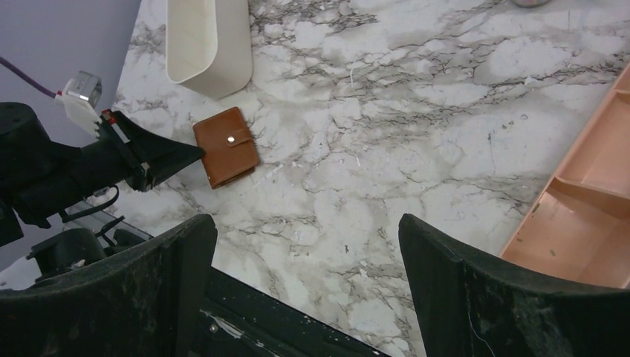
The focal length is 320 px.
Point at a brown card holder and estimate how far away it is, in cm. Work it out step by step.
Position in the image: (230, 159)
Opposite edges: (204, 155), (252, 136)
Size in the image = sqrt((252 - 204)^2 + (155 - 136)^2) = 52 px
Physical size ≈ 7.8 cm
Distance from the camera = focal length * physical size / size in the image = 320 * 7.8 / 52 = 48.0 cm
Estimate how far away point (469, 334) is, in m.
0.080
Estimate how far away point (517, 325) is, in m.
0.061
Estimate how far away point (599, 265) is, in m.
0.263
